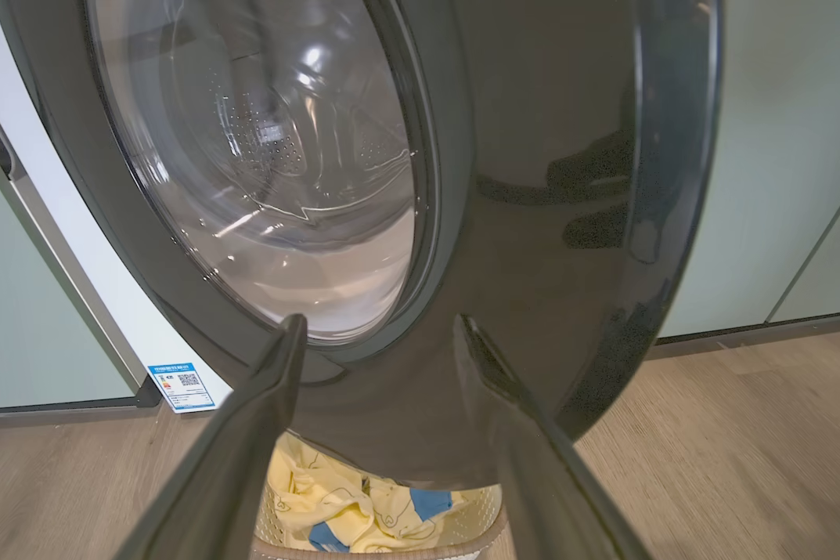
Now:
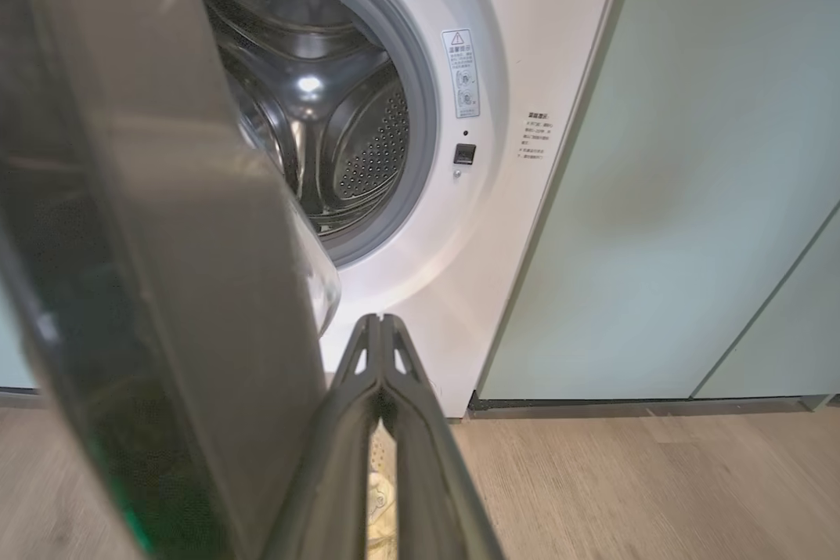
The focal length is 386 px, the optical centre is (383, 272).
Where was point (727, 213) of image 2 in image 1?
[795, 109]
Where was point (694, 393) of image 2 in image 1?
[770, 317]
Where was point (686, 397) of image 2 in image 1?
[761, 322]
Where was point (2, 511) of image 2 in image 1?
[84, 522]
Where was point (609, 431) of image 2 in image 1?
[682, 370]
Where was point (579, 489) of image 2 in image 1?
[661, 432]
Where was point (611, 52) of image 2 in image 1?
out of view
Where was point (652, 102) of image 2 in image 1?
out of view
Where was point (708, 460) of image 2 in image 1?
[793, 386]
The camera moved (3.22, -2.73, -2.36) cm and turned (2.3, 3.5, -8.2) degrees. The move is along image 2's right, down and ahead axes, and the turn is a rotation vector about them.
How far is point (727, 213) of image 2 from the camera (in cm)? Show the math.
In image 1: (795, 109)
Lens distortion: too large to triangulate
Depth by eye ≈ 46.2 cm
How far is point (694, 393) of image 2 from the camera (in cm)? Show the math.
In image 1: (770, 317)
Lens distortion: too large to triangulate
Depth by eye ≈ 68.0 cm
